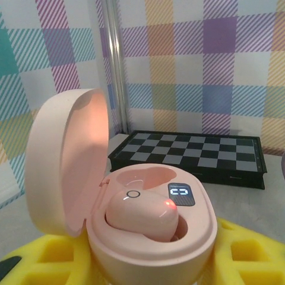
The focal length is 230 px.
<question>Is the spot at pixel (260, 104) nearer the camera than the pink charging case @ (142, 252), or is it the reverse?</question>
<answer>The pink charging case @ (142, 252) is the nearer one.</answer>
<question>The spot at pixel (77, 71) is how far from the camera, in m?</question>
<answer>0.672 metres, roughly.</answer>
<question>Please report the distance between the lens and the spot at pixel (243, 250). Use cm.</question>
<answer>About 6.7 centimetres from the camera.</answer>
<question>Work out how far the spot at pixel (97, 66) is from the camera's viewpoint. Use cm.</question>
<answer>74.4 centimetres from the camera.</answer>
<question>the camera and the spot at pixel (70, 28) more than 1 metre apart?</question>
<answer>No.</answer>
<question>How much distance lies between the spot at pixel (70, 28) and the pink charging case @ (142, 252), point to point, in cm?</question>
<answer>Best guess: 69.5 centimetres.</answer>
